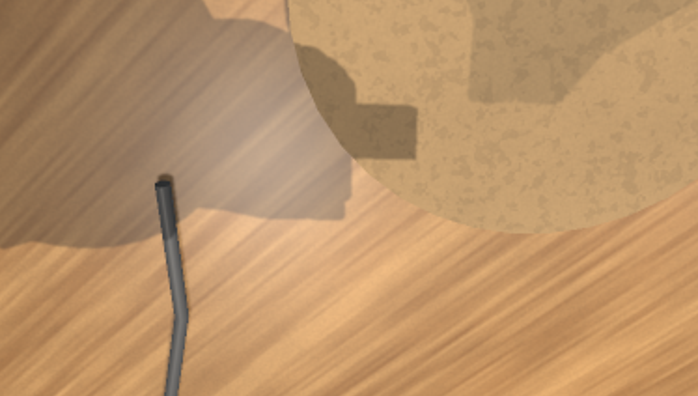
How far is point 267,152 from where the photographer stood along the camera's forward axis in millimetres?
170

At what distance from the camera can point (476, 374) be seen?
19.5cm

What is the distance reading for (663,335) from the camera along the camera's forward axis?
0.612 ft

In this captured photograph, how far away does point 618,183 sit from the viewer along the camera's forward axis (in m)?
0.165

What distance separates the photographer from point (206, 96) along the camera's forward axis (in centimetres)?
16.5

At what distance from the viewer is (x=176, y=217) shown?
17.9 cm

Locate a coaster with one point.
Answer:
(555,2)

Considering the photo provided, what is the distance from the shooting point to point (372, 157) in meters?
0.165

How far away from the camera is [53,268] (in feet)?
0.613
